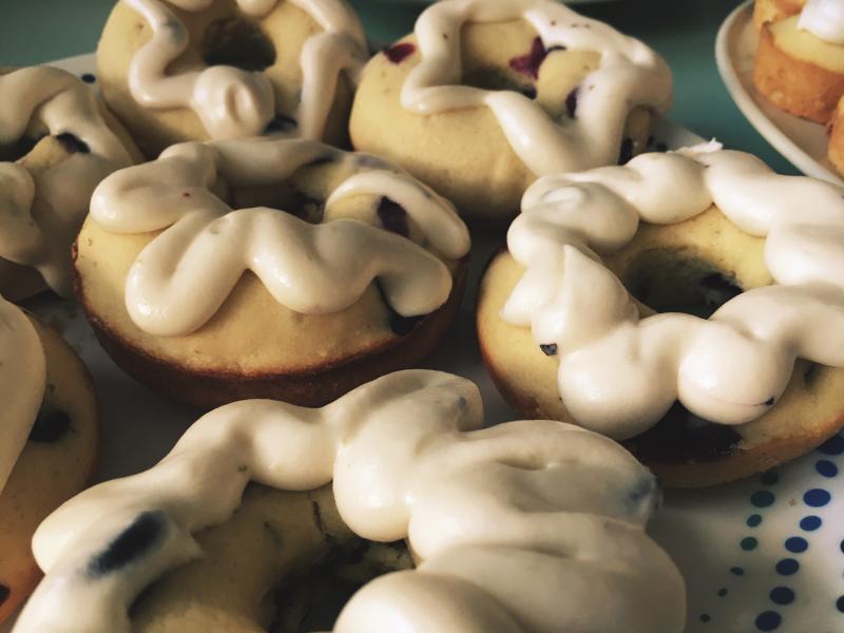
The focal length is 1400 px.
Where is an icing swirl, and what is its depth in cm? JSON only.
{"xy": [268, 235], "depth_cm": 27.1}
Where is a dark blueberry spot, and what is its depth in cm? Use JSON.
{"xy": [129, 544], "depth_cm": 22.7}
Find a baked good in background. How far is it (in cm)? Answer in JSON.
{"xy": [268, 269], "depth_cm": 27.1}
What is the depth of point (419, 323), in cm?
28.8
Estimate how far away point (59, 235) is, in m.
0.31
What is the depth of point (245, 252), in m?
0.27
